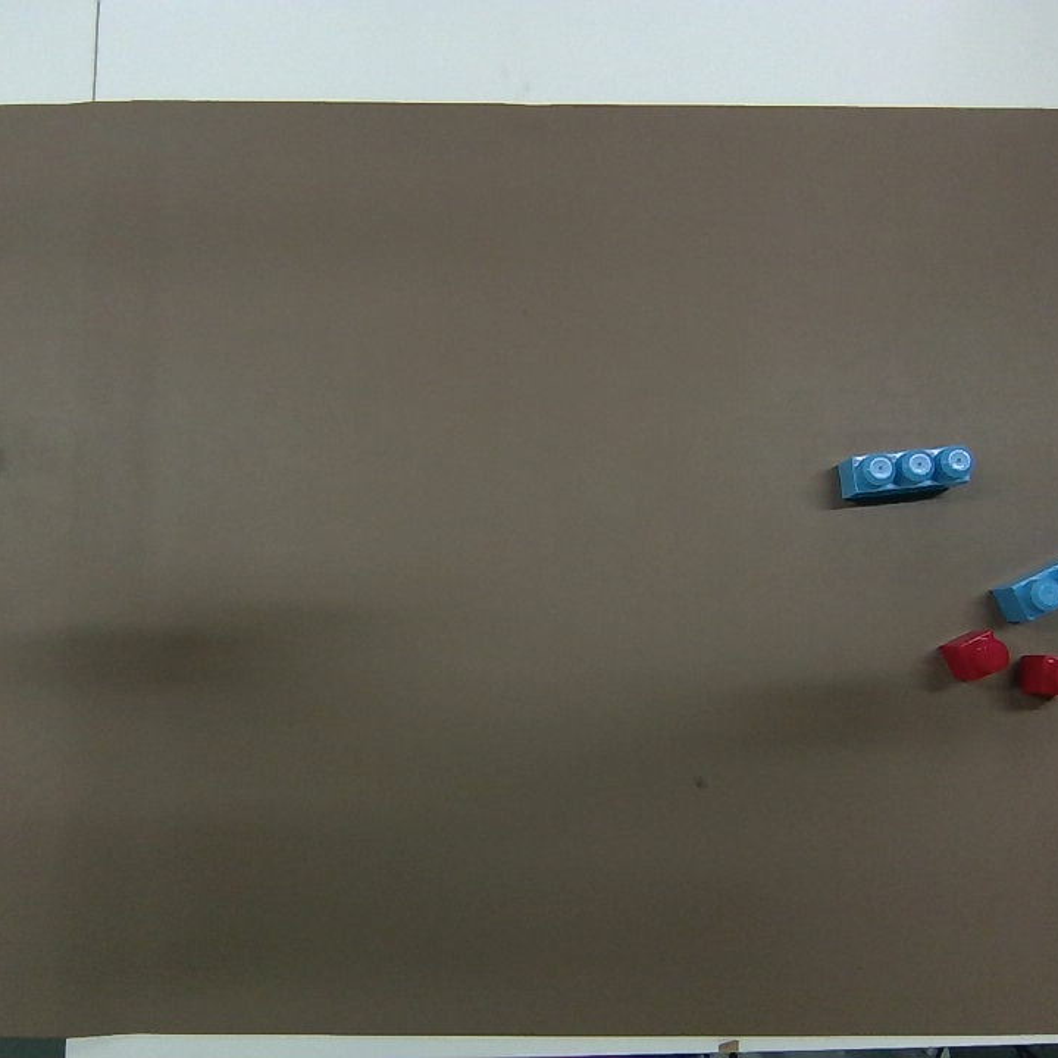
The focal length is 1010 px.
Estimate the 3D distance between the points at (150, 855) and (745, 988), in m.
0.496
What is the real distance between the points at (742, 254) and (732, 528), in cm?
24.2
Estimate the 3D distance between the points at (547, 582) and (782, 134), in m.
0.450
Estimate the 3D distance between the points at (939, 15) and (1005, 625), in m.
0.553
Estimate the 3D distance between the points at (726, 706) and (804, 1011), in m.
0.250
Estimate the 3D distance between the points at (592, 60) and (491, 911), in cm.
74.7
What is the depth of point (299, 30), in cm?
91.4
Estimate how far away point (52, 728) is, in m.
0.835
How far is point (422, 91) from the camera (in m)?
0.900
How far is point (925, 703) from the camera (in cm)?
84.2
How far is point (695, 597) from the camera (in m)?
0.851
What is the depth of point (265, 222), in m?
0.888
